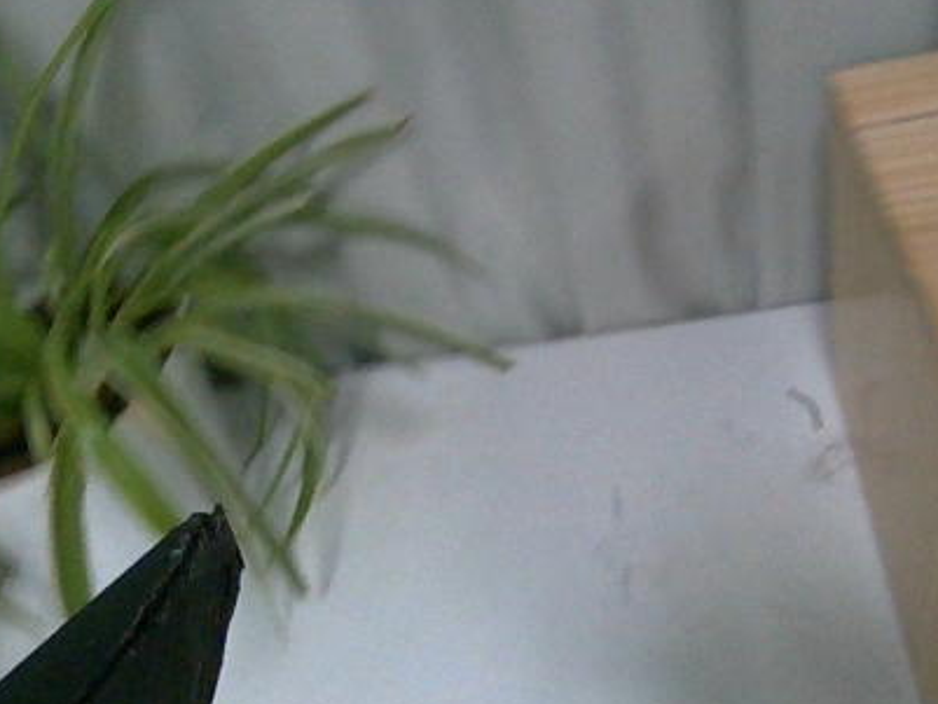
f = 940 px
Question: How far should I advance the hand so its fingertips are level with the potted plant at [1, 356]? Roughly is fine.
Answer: ~31 centimeters

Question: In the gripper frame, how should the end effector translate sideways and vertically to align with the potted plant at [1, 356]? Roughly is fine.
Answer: Left: 26 centimeters; down: 19 centimeters

